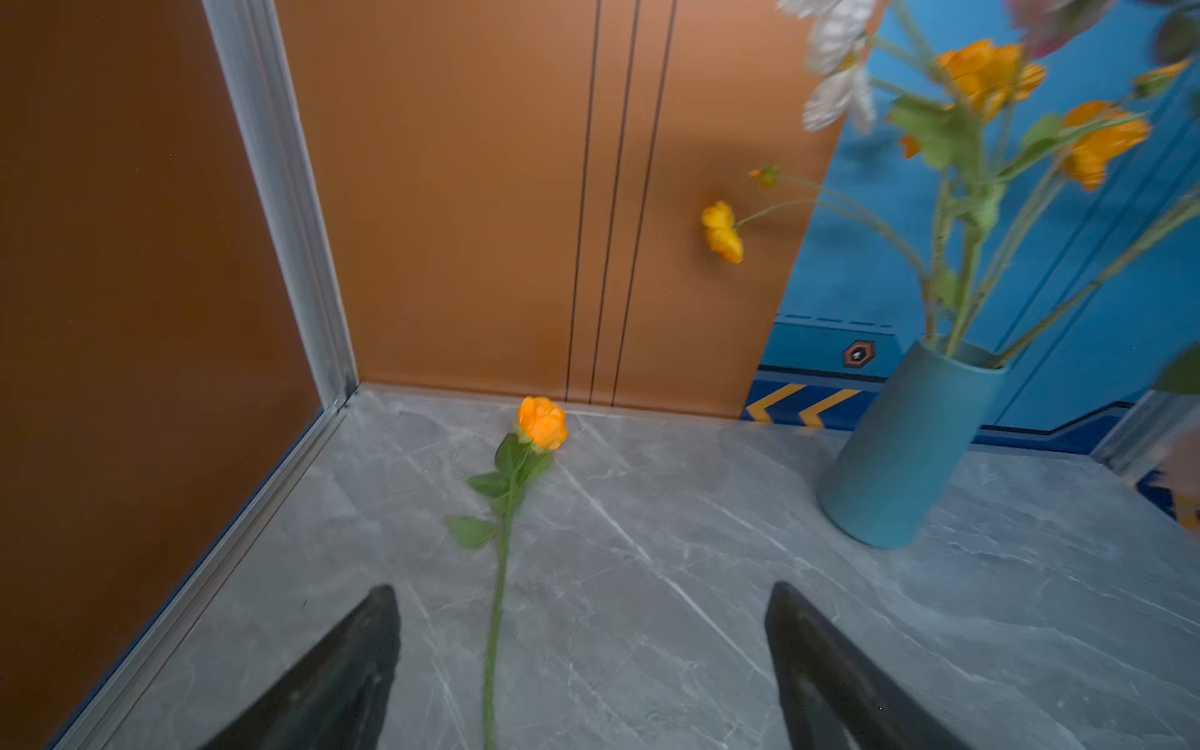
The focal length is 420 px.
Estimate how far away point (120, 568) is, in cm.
34.6
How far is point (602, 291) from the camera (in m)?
0.563
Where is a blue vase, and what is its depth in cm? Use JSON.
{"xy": [885, 480], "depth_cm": 43.2}
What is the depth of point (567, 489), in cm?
49.0
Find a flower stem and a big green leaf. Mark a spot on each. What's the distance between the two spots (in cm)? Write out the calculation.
Flower stem: at (506, 519), depth: about 44.9 cm
Big green leaf: at (472, 532), depth: about 43.5 cm
Offset across the image: about 3.3 cm
Depth offset = 44.9 - 43.5 = 1.4 cm
Distance = sqrt(offset across the image^2 + depth offset^2) = sqrt(3.3^2 + 1.4^2) = 3.6 cm
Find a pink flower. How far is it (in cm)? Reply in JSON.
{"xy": [1052, 22], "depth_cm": 19.5}
